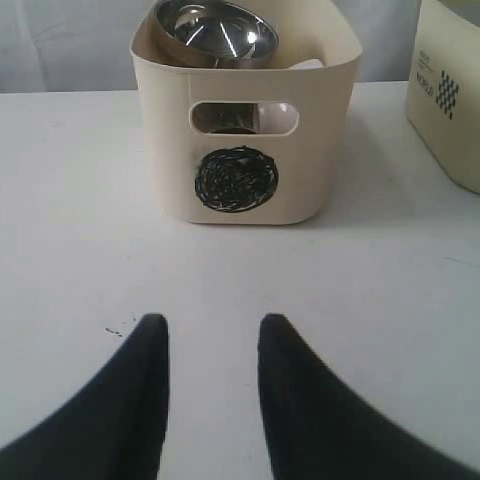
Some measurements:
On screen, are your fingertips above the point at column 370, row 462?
Yes.
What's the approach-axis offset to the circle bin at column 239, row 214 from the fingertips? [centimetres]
27.8 cm.
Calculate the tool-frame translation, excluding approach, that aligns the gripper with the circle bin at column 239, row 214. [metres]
Move 0.025 m right and 0.067 m down.
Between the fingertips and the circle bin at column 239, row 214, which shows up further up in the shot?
In the shot, the circle bin at column 239, row 214 appears further up.
